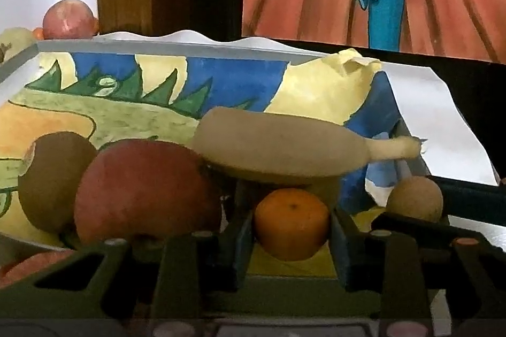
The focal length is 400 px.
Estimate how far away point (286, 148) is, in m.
0.162
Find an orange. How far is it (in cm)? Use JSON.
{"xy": [291, 221], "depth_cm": 13.8}
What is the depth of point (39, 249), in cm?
14.8
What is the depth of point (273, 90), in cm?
36.7
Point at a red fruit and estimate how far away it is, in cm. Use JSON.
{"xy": [158, 190], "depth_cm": 15.0}
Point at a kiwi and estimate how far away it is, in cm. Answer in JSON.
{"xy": [53, 166], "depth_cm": 18.1}
